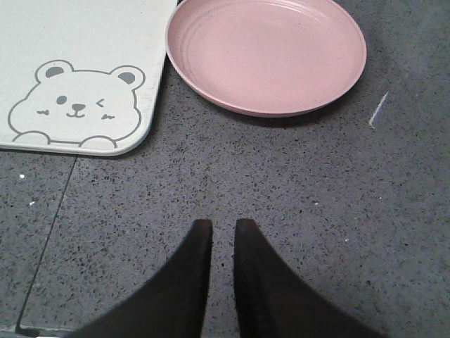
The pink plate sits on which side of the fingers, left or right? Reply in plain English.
Relative to the end effector, the pink plate falls on the right.
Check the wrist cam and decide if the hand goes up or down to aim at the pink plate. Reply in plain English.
In my own camera frame, to point at the pink plate I have to go up.
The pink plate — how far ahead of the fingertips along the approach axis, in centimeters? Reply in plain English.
The remaining forward travel before the fingers are even with the pink plate is 27.6cm.
